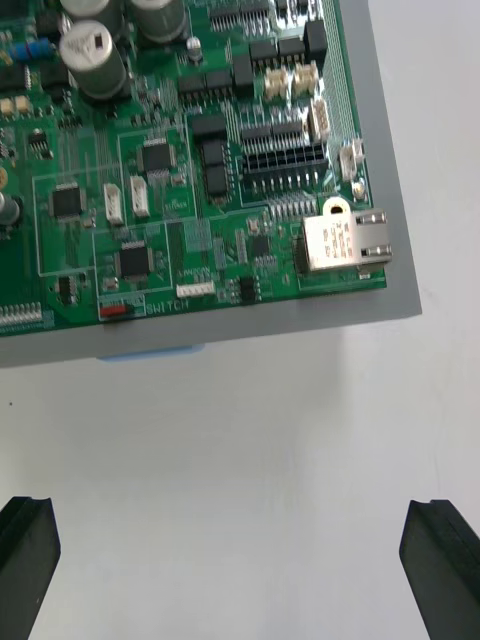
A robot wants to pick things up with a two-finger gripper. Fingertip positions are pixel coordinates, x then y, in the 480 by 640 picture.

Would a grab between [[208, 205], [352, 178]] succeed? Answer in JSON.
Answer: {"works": false, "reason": "misses"}

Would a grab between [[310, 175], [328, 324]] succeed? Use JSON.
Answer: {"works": true}

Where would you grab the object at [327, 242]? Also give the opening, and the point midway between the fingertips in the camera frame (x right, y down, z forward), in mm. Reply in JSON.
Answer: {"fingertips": [[336, 186], [347, 307]], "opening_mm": 40, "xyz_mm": [35, -24, 126]}

